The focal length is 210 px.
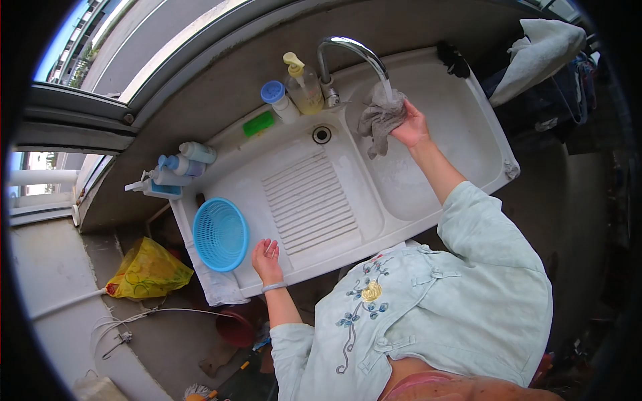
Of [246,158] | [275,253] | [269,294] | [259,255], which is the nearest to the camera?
[269,294]

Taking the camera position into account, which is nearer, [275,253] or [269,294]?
[269,294]

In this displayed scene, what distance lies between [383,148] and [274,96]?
31.9 centimetres

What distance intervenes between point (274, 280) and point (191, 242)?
0.44 metres

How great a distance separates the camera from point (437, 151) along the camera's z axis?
39.5 cm

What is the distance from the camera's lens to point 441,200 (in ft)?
1.27

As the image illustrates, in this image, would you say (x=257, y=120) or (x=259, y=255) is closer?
(x=259, y=255)

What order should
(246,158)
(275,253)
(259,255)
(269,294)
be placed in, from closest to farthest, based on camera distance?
(269,294)
(259,255)
(275,253)
(246,158)

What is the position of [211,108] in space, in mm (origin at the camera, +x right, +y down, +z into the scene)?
(-323, -269, 467)

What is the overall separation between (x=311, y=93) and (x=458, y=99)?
0.61 m

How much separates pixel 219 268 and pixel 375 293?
0.59 metres

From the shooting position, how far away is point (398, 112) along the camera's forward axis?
0.44m

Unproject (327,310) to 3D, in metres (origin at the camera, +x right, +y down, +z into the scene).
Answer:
(0.000, 0.178, 0.317)

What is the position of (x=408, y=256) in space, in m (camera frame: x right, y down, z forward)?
(0.135, 0.087, 0.318)

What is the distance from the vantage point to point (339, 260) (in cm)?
60.6

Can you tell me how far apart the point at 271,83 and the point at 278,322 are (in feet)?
1.89

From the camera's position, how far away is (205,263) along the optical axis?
64.1 centimetres

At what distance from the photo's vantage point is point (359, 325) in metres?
0.25

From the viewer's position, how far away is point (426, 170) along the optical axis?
0.40 metres

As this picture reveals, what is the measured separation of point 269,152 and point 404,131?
1.496 feet

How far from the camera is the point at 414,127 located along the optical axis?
1.426 ft

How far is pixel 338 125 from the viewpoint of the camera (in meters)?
0.67
